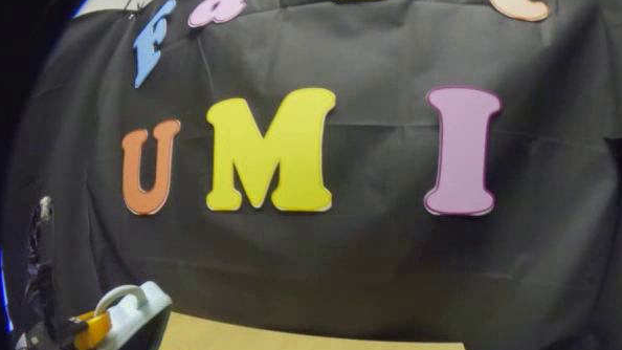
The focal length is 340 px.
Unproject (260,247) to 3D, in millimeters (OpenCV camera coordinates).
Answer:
(-132, 198, 796)

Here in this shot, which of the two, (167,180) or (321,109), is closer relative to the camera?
(321,109)

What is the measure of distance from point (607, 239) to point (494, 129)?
0.46 metres

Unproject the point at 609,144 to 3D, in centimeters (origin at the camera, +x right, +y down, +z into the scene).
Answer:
(73.4, -15.5, 57.9)

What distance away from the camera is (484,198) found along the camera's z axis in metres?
0.64

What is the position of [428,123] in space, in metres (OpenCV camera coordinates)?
(0.250, -0.139, 0.684)

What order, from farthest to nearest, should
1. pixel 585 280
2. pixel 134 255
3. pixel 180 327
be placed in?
pixel 134 255, pixel 180 327, pixel 585 280

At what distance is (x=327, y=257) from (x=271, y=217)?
17.5 cm

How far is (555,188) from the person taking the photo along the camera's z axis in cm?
61.6

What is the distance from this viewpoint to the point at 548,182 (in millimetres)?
621

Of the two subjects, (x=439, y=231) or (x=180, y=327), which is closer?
(x=439, y=231)

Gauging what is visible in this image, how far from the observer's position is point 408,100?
70.1 cm

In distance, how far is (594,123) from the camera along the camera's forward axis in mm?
592

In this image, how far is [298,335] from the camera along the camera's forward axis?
779 millimetres

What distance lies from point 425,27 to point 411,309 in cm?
80.2

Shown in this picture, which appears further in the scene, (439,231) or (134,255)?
(134,255)

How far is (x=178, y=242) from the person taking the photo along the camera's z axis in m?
0.90

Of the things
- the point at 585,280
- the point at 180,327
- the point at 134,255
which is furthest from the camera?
the point at 134,255

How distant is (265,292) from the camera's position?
804mm

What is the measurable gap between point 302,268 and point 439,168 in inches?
16.58

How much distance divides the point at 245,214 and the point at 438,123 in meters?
0.52

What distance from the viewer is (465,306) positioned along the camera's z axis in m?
0.67

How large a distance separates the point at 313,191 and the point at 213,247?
340 millimetres
